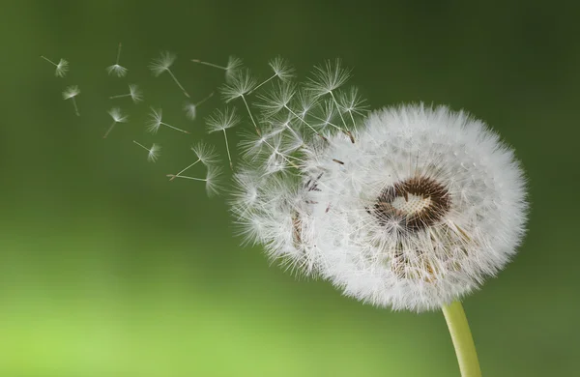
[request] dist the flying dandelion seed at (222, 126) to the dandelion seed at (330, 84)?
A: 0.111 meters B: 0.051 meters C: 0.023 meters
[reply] C
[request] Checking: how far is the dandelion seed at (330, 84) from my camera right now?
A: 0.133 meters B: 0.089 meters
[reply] A
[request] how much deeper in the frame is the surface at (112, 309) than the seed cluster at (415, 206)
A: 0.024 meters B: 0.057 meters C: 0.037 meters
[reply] C
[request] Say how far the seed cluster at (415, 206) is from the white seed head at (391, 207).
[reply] 0.003 meters.
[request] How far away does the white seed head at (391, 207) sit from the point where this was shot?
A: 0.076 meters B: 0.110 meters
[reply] B
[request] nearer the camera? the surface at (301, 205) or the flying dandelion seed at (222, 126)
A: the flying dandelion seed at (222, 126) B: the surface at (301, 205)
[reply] B
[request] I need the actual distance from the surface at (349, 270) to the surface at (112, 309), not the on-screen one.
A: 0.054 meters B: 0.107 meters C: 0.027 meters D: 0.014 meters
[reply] A
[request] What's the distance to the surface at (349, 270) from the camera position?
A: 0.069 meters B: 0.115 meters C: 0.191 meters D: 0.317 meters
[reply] B
